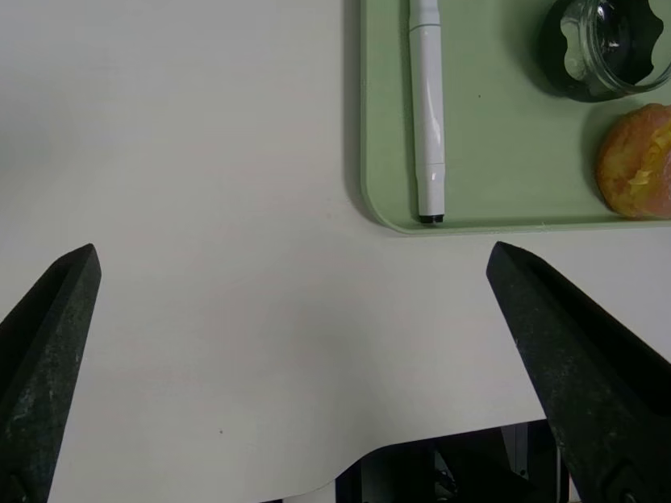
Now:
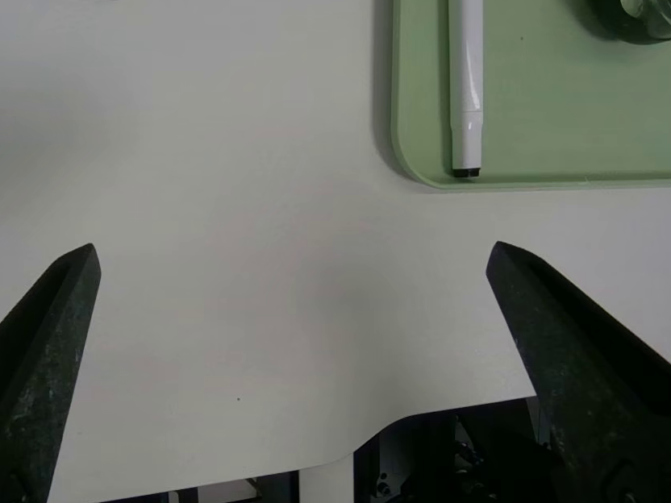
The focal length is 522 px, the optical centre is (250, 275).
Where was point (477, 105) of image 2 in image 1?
[440, 158]
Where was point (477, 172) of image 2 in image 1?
[441, 219]
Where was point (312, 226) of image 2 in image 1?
[289, 270]
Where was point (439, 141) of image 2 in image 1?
[405, 190]
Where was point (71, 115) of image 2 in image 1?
[66, 171]
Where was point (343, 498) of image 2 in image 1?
out of view
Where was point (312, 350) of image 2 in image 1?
[290, 384]
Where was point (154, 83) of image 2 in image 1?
[142, 141]
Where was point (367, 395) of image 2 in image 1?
[343, 427]
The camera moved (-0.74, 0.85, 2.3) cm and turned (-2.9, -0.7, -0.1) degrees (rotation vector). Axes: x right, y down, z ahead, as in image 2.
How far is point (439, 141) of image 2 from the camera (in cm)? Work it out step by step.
Same point in image 1: (405, 190)
Lens distortion: small
Without the rotation = (405, 190) rotated by (2.9, 0.7, 0.1) degrees = (414, 163)
Shift in x = 414 - 439 = -25 px
Pixels from centre = 414 - 250 = 164 px
Depth = (focal length * move right - pixels from centre * move ahead) / shift = (522 * (-0.74) - 164 * 2.3) / (-25) = (-386.28 - 377.2) / (-25) = -763.48 / (-25) = 30.5 cm
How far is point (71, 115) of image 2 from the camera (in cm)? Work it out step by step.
Same point in image 1: (66, 171)
Lens distortion: small
Without the rotation = (66, 171) rotated by (2.9, 0.7, 0.1) degrees = (71, 143)
Shift in y = 143 - 115 = 28 px
Pixels from centre = 143 - 275 = -132 px
Depth = (focal length * move down - pixels from centre * move ahead) / shift = (522 * 0.85 - (-132) * 2.3) / 28 = (443.7 - (-303.6)) / 28 = 747.3 / 28 = 26.7 cm
